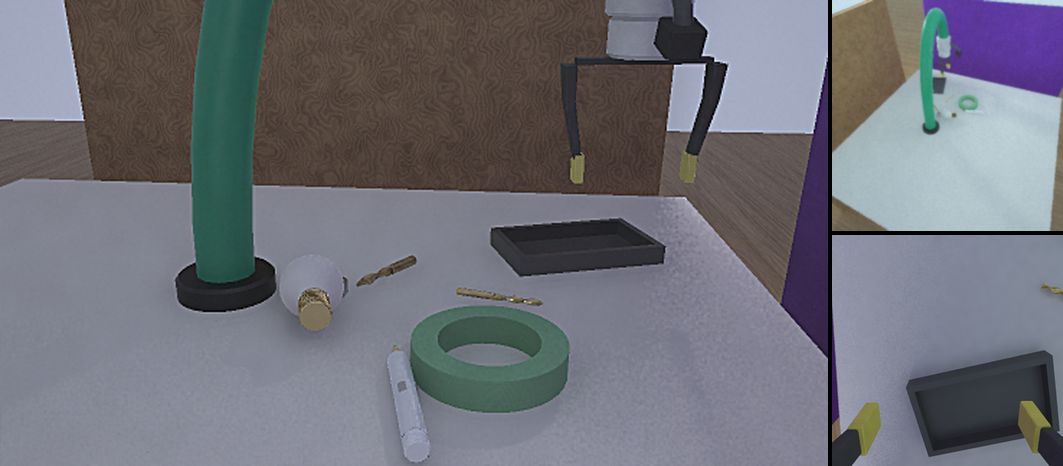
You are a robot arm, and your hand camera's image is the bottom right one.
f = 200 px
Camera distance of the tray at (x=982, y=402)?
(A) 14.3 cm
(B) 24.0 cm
B
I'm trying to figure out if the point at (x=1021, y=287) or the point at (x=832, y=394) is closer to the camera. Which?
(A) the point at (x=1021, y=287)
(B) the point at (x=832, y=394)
A
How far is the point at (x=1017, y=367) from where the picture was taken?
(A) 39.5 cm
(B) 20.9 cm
B
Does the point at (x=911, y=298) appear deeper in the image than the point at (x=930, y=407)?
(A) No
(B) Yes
A
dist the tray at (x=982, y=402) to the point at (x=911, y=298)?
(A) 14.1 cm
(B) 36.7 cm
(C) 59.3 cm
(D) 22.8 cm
A
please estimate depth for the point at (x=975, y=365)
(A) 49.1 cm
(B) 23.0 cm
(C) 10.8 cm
B
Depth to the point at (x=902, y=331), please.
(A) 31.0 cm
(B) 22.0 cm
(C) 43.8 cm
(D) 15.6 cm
B
